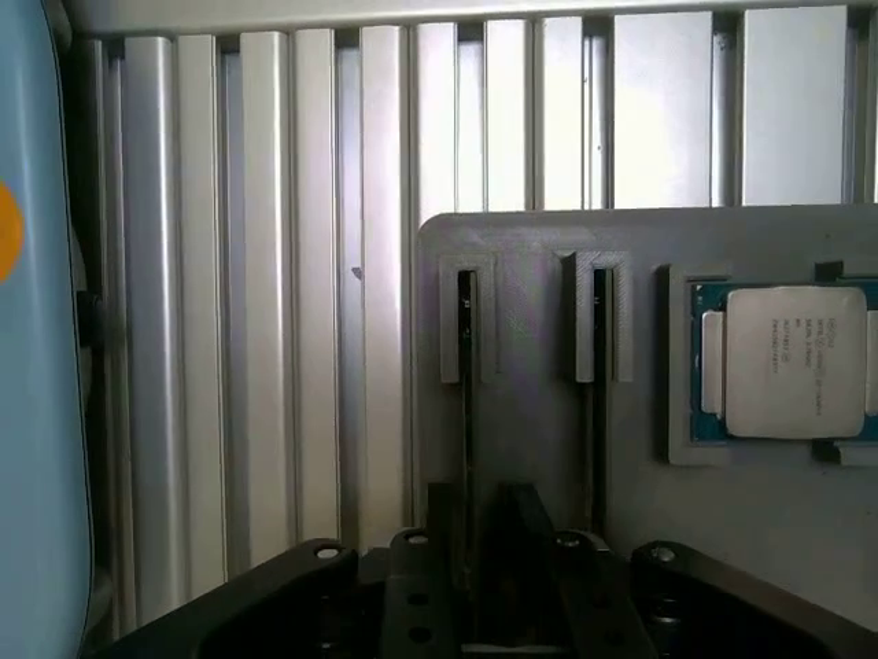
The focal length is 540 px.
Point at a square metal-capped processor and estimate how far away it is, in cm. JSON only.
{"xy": [797, 361], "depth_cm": 14.8}
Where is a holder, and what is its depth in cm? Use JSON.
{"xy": [535, 249], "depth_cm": 16.6}
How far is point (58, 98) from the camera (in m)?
0.150
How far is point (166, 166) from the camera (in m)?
0.183
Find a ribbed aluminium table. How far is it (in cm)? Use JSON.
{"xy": [247, 275], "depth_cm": 18.2}
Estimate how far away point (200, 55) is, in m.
0.180
